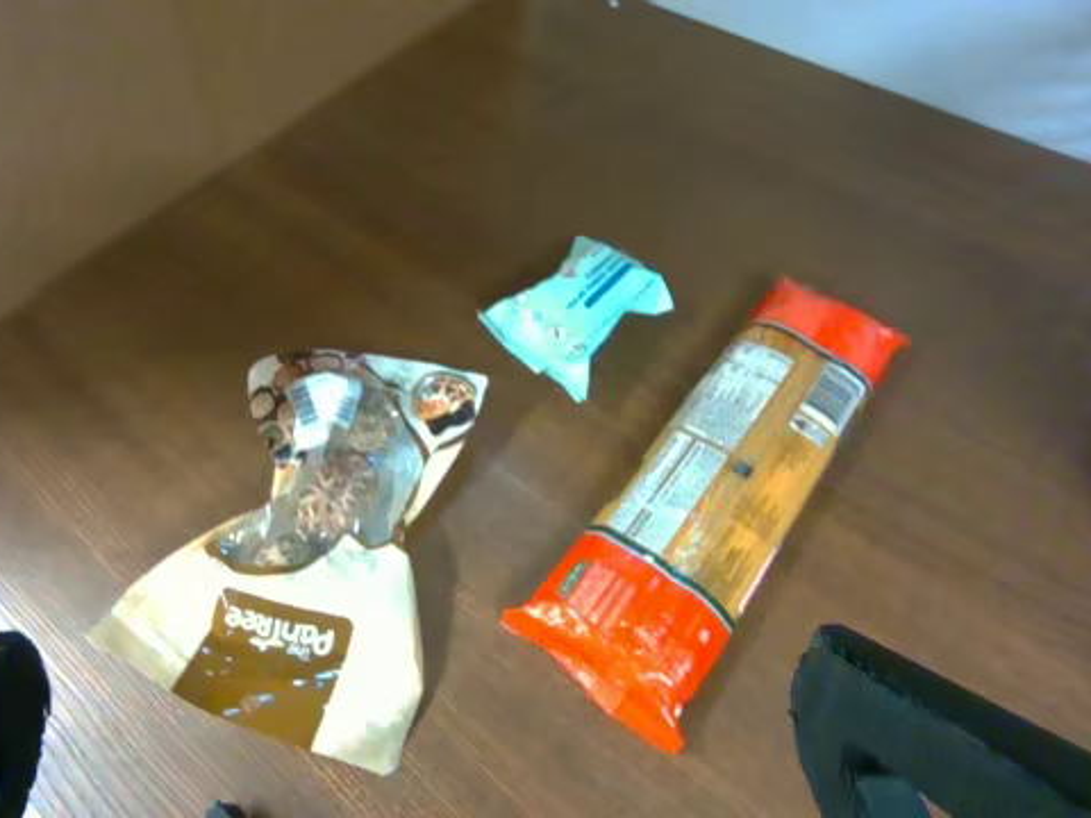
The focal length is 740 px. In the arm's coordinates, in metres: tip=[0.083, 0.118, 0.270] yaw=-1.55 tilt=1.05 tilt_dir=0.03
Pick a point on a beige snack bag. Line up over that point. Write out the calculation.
Beige snack bag: pixel (264, 623)
Where the gripper would land: below the picture
Gap right in the picture ≈ -0.088 m
Gap up in the picture ≈ 0.087 m
Picture right, in the arm's axes = (cos(yaw), sin(yaw)) = (cos(-1.55), sin(-1.55)) = (0.021, -1.000)
Picture up, in the arm's axes = (-sin(yaw), cos(yaw)) = (1.000, 0.021)
Move = gap right × picture right + gap up × picture up = -0.088 × (0.021, -1.000) + 0.087 × (1.000, 0.021) = (0.085, 0.090) m
New position = tip + move = (0.083, 0.118) + (0.085, 0.090) = (0.168, 0.208) m
Distance to move = √(0.085² + 0.090²) = 0.124 m
Lined up before moving (within 0.02 m)? 0.124 ≥ 0.02, so no
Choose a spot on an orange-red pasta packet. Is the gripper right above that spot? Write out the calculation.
Orange-red pasta packet: pixel (637, 603)
Where the gripper would land: below the picture
Gap right in the picture ≈ 0.091 m
Gap up in the picture ≈ 0.096 m
Picture right, in the arm's axes = (cos(yaw), sin(yaw)) = (cos(-1.55), sin(-1.55)) = (0.021, -1.000)
Picture up, in the arm's axes = (-sin(yaw), cos(yaw)) = (1.000, 0.021)
Move = gap right × picture right + gap up × picture up = 0.091 × (0.021, -1.000) + 0.096 × (1.000, 0.021) = (0.098, -0.089) m
New position = tip + move = (0.083, 0.118) + (0.098, -0.089) = (0.181, 0.029) m
Distance to move = √(0.098² + (-0.089)²) = 0.132 m
Lined up (within 0.02 m)? 0.132 ≥ 0.02, so no
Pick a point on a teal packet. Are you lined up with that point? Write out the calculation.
Teal packet: pixel (553, 321)
Where the gripper would land: below the picture
Gap right in the picture ≈ 0.063 m
Gap up in the picture ≈ 0.266 m
Picture right, in the arm's axes = (cos(yaw), sin(yaw)) = (cos(-1.55), sin(-1.55)) = (0.021, -1.000)
Picture up, in the arm's axes = (-sin(yaw), cos(yaw)) = (1.000, 0.021)
Move = gap right × picture right + gap up × picture up = 0.063 × (0.021, -1.000) + 0.266 × (1.000, 0.021) = (0.267, -0.057) m
New position = tip + move = (0.083, 0.118) + (0.267, -0.057) = (0.350, 0.061) m
Distance to move = √(0.267² + (-0.057)²) = 0.273 m
Lined up (within 0.02 m)? 0.273 ≥ 0.02, so no
